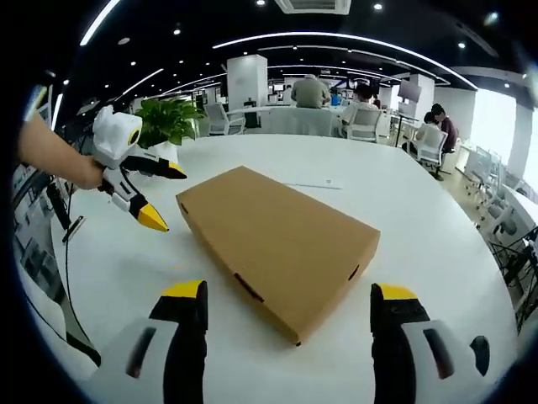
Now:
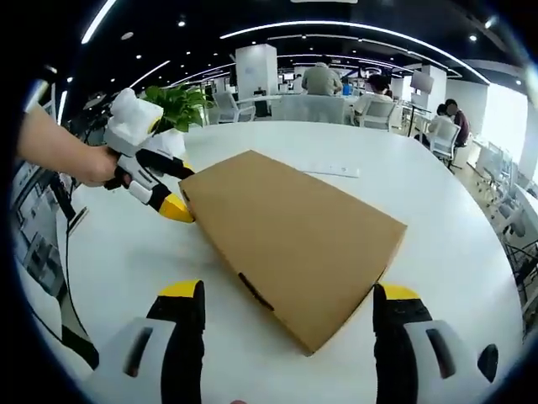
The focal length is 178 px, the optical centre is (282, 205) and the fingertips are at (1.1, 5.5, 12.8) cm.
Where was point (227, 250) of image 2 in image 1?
[223, 254]
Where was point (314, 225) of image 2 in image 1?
[297, 233]
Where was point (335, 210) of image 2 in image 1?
[316, 220]
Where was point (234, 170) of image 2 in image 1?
[227, 185]
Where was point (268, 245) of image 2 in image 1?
[258, 250]
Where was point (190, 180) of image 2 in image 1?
[187, 194]
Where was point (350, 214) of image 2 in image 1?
[329, 223]
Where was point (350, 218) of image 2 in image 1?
[329, 226]
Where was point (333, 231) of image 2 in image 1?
[313, 238]
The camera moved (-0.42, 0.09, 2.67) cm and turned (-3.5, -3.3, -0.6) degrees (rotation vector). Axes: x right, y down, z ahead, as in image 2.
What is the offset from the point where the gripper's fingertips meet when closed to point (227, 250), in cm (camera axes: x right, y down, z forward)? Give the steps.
Match in image 1: (223, 254)
Lens distortion: small
Without the rotation = (223, 254) rotated by (3.5, 3.3, 0.6) degrees = (235, 241)
Disparity in y = 241 - 250 = -9 px, too small to triangulate
Depth by eye ≈ 14.9 cm
Right of the camera ≈ -4.9 cm
Down from the camera ≈ 4.0 cm
From the fingertips = (right, down, depth) - fingertips = (-4.9, 4.0, 14.9) - (1.1, 5.5, 12.8) = (-6.0, -1.5, 2.1) cm
If I closed now, would that point be between the fingertips? no
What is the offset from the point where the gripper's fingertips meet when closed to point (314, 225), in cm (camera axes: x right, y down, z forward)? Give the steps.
Match in image 1: (297, 233)
Lens distortion: small
Without the rotation = (297, 233) rotated by (3.5, 3.3, 0.6) degrees = (307, 222)
Disparity in x = 307 - 314 = -7 px, too small to triangulate
Depth by eye ≈ 16.5 cm
Right of the camera = (x - centre x) · depth / focal length = (314 - 282) · 16.5 / 178 = 3.0 cm
Down from the camera = (y - centre y) · depth / focal length = (225 - 205) · 16.5 / 178 = 1.9 cm
From the fingertips = (right, down, depth) - fingertips = (3.0, 1.9, 16.5) - (1.1, 5.5, 12.8) = (1.9, -3.6, 3.7) cm
If I closed now, would that point be between the fingertips? no
